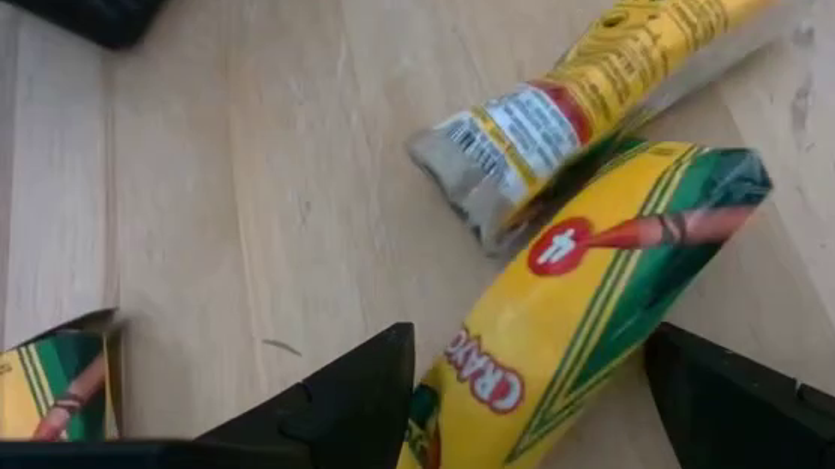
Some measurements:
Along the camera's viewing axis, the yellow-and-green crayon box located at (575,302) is 86 millimeters out.
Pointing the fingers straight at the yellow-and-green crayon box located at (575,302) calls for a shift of 6 millimeters right and 18 millimeters up.
